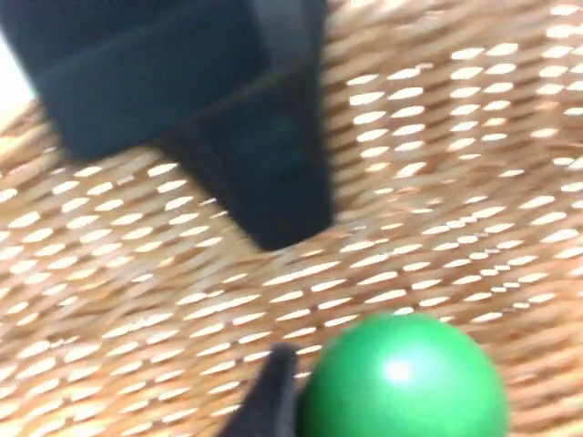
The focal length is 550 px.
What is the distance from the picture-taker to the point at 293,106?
0.362ft

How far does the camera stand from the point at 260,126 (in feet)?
0.368

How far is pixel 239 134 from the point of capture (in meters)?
0.112

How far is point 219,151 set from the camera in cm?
11.3

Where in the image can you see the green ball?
[400, 379]

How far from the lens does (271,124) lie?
113mm
